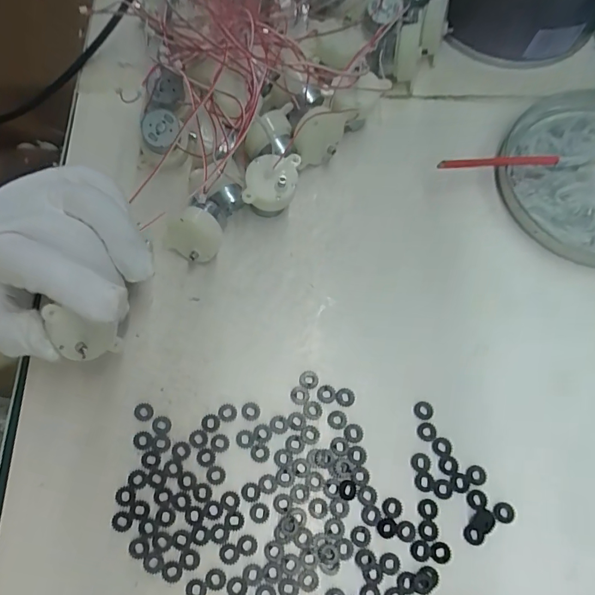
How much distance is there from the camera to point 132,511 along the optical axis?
20.4 centimetres

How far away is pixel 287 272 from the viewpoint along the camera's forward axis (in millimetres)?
274

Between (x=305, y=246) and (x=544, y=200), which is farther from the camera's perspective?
(x=544, y=200)

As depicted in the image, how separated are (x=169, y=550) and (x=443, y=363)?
0.186 metres

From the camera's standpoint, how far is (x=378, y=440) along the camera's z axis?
240 mm

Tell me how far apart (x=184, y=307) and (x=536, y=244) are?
227 millimetres

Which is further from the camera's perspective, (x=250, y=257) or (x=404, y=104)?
(x=404, y=104)

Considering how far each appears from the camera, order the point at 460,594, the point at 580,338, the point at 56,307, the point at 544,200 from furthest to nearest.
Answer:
the point at 544,200
the point at 580,338
the point at 460,594
the point at 56,307

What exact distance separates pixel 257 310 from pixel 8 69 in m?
0.686

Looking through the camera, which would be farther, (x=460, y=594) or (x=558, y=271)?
(x=558, y=271)

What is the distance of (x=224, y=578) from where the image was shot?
0.656 feet

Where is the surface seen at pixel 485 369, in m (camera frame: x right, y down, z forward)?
(0.107, 0.044, 0.263)

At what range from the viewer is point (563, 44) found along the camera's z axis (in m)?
0.361

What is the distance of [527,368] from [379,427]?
9.5cm

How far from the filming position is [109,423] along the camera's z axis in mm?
219

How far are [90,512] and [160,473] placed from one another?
4.2 centimetres

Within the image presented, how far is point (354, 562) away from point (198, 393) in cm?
12.3

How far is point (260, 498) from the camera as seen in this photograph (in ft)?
0.717

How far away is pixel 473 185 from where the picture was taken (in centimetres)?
31.1

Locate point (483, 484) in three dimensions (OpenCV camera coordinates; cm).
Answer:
(9.9, 10.4, 23.8)

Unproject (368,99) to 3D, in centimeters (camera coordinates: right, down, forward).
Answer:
(4.1, -12.4, 30.4)

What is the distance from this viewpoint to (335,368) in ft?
0.830

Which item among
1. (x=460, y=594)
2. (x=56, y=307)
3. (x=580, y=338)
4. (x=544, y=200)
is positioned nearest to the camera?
(x=56, y=307)
